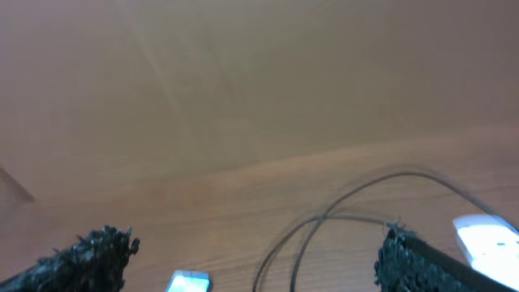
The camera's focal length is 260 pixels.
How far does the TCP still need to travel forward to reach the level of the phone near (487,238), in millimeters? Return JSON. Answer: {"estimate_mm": 171}
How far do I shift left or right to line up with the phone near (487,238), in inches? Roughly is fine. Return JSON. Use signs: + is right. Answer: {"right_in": 11}
